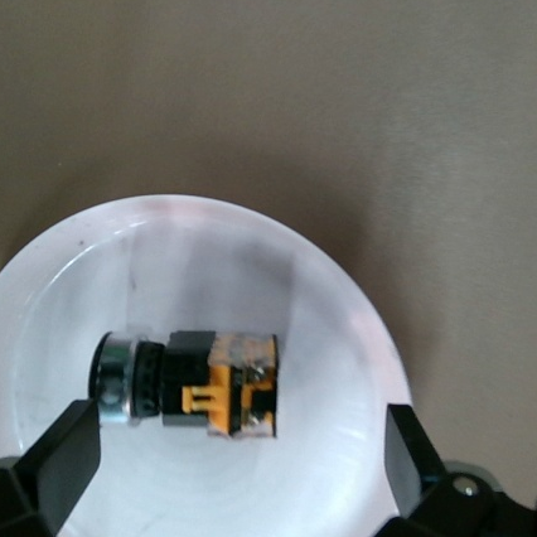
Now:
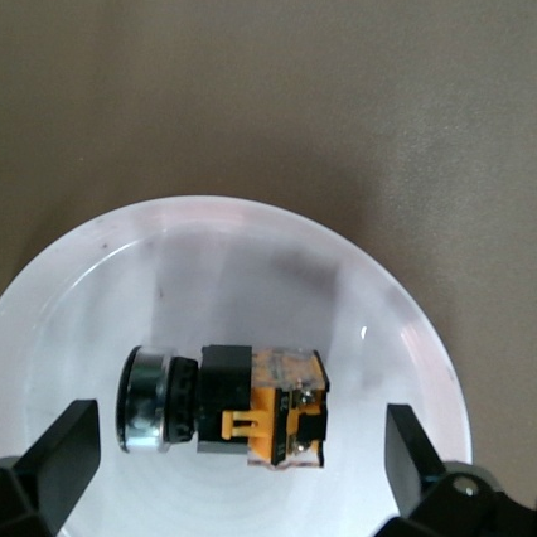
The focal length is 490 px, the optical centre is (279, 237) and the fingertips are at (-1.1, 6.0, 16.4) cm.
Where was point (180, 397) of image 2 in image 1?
[146, 376]
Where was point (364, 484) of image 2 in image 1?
[322, 456]
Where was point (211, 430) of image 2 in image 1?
[172, 404]
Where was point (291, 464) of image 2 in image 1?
[247, 435]
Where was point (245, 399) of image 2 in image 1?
[204, 376]
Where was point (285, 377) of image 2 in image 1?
[240, 357]
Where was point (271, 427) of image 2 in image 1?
[227, 402]
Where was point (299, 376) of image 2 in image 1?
[253, 355]
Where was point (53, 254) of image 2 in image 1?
[33, 250]
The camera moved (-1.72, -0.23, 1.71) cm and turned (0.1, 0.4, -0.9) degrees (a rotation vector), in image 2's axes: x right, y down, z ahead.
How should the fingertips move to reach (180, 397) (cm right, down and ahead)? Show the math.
Match in image 1: (146, 376)
Lens distortion: small
Corrected for the turn = (146, 376) rotated by (-0.1, -0.4, 0.9) degrees = (140, 375)
Parallax in x = 140 - 180 = -40 px
Pixels from centre = 140 - 279 = -139 px
Depth = (focal length * move right - pixels from centre * move ahead) / parallax = (490 * (-1.72) - (-139) * 1.71) / (-40) = (-842.8 - (-237.69)) / (-40) = -605.11 / (-40) = 15.1 cm
Right of the camera = (x - centre x) * depth / focal length = (180 - 279) * 15.1 / 490 = -3.1 cm
Down from the camera = (y - centre y) * depth / focal length = (397 - 237) * 15.1 / 490 = 4.9 cm
From the fingertips = (right, down, depth) - fingertips = (-3.1, 4.9, 15.1) - (-1.1, 6.0, 16.4) = (-2.0, -1.1, -1.3) cm
If I closed now, would that point be between the fingertips? maybe
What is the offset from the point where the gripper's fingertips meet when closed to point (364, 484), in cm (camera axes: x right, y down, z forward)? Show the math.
Match in image 1: (322, 456)
Lens distortion: small
Corrected for the turn = (322, 456) rotated by (-0.1, -0.4, 0.9) degrees = (315, 458)
Parallax in x = 315 - 364 = -49 px
Pixels from centre = 315 - 279 = 36 px
Depth = (focal length * move right - pixels from centre * move ahead) / parallax = (490 * (-1.72) - 36 * 1.71) / (-49) = (-842.8 - 61.56) / (-49) = -904.36 / (-49) = 18.5 cm
Right of the camera = (x - centre x) * depth / focal length = (364 - 279) * 18.5 / 490 = 3.2 cm
Down from the camera = (y - centre y) * depth / focal length = (484 - 237) * 18.5 / 490 = 9.3 cm
From the fingertips = (right, down, depth) - fingertips = (3.2, 9.3, 18.5) - (-1.1, 6.0, 16.4) = (4.3, 3.3, 2.1) cm
If I closed now, would that point be between the fingertips? no
